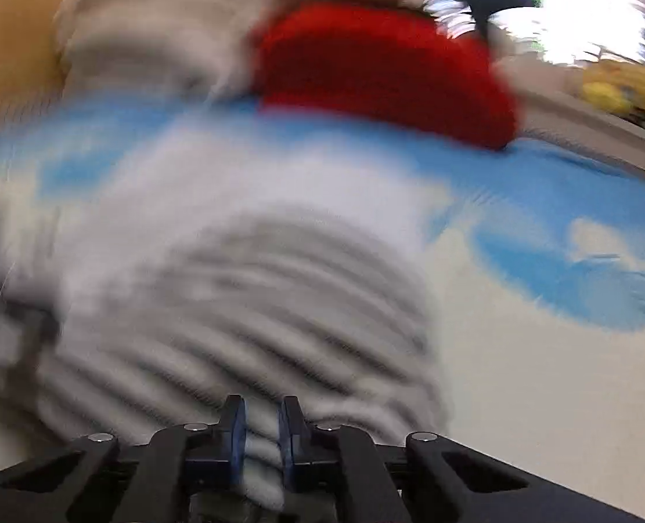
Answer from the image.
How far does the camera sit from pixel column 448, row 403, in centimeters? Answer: 25.4 centimeters
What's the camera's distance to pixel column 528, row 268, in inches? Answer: 16.7 inches
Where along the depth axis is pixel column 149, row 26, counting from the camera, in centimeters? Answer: 85.6 centimeters
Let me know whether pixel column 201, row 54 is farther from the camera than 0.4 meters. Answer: Yes
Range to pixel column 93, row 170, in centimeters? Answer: 55.5 centimeters
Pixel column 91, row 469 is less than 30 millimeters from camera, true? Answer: No
